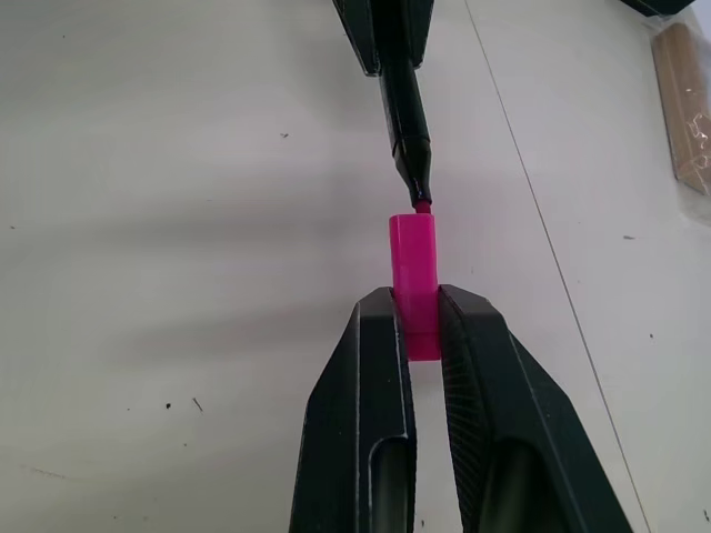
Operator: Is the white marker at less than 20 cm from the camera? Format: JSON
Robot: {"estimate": null}
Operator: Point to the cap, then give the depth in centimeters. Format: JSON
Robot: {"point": [413, 267], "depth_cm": 9.8}
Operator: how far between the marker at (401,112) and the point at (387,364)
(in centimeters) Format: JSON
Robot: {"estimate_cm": 9.4}
